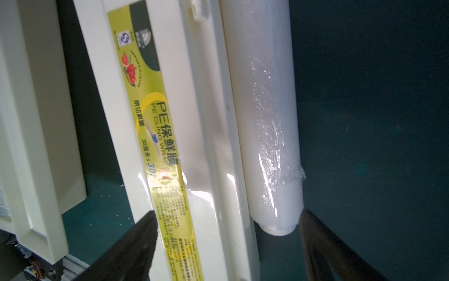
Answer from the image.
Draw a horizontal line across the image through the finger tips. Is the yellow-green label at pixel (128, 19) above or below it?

above

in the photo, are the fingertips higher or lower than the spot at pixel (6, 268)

higher

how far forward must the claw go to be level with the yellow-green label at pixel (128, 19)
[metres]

around 0.058 m

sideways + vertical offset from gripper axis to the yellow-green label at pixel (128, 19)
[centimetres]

6.2 cm left and 10.4 cm up

